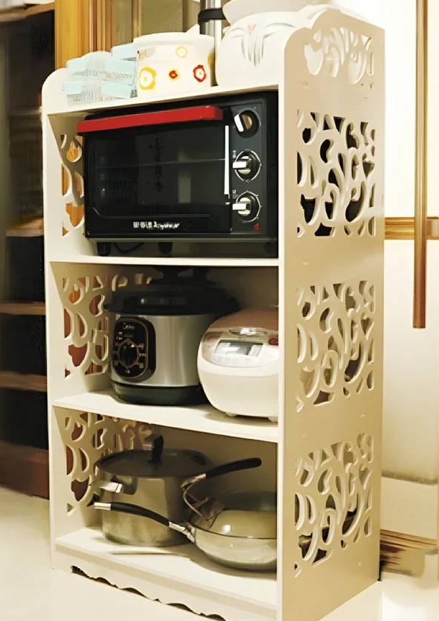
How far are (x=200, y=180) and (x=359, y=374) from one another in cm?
51

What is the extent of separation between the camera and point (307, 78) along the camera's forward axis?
147cm

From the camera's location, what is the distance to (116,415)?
1685 millimetres

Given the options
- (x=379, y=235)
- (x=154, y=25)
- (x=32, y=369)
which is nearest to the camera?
(x=379, y=235)

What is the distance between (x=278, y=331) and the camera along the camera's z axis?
1482 millimetres

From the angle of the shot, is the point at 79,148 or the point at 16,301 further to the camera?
the point at 16,301

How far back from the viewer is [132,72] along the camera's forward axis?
1.72 meters

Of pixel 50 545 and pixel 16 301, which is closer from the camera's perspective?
pixel 50 545

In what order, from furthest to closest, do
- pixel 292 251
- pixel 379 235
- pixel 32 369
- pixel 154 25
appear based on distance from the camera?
pixel 32 369
pixel 154 25
pixel 379 235
pixel 292 251

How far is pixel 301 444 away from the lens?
4.89 feet

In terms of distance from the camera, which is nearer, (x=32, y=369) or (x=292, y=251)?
(x=292, y=251)

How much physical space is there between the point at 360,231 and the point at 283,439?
487 mm

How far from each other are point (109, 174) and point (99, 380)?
0.51 m

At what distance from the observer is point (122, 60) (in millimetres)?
1724

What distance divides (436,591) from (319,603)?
282 millimetres

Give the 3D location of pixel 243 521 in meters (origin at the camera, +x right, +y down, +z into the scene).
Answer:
(0.05, 0.42, 1.62)

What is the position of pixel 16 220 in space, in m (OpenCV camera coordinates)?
(-0.62, -0.27, 2.45)

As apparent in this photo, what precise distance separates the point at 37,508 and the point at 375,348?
111cm

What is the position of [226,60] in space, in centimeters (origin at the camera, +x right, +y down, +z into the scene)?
(1, -48, 155)

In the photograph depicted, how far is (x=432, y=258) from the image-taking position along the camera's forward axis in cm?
173

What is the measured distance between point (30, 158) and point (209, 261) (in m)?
1.11

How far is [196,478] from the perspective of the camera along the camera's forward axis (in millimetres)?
1749

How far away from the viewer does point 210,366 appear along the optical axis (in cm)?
158
